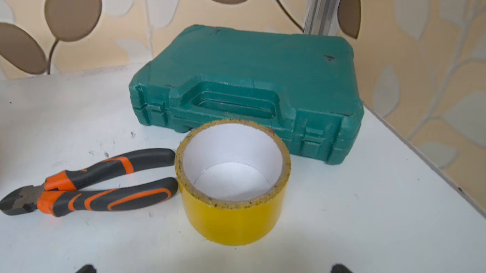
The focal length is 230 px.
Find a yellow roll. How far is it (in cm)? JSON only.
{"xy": [237, 218], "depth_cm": 15.6}
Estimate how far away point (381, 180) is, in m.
0.223
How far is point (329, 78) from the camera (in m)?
0.247
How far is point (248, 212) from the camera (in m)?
0.152
